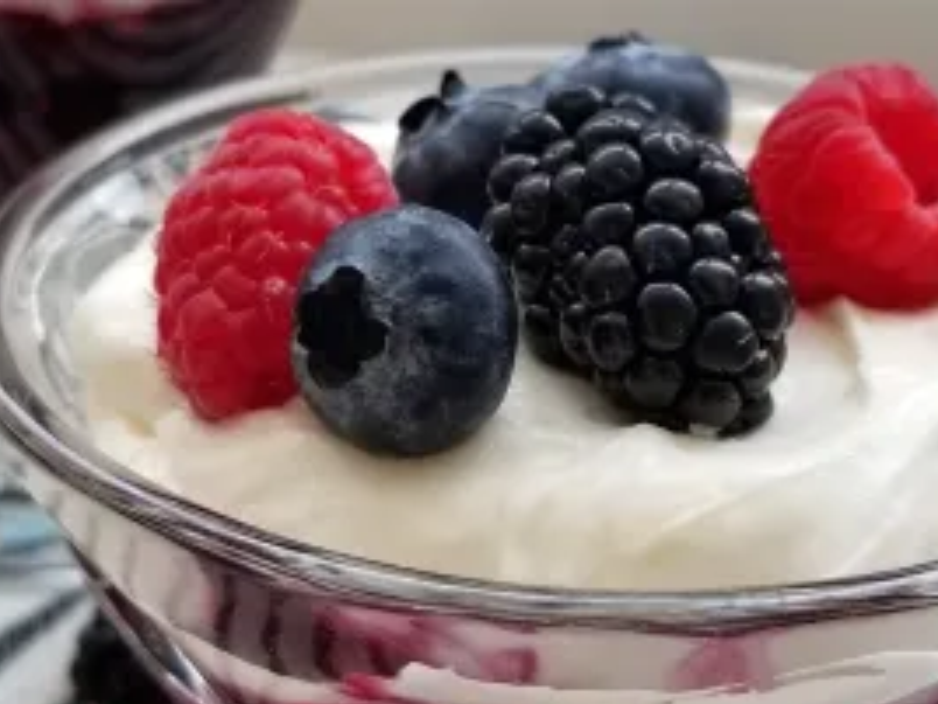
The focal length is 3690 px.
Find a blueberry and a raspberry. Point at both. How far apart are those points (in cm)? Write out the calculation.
Blueberry: pixel (404, 330), depth ~ 26.2 cm
Raspberry: pixel (253, 253), depth ~ 27.2 cm
Gap across the image ~ 1.3 cm
Depth gap = 27.2 - 26.2 = 1.0 cm
Straight-line distance = sqrt(gap across the image**2 + depth gap**2) = sqrt(1.3**2 + 1.0**2) = 1.6 cm
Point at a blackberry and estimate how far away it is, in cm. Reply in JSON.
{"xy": [642, 260], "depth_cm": 26.3}
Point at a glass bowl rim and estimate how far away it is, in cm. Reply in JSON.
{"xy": [579, 604], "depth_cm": 24.5}
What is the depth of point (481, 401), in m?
0.262
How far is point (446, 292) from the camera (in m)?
0.260
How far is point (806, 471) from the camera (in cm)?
26.1
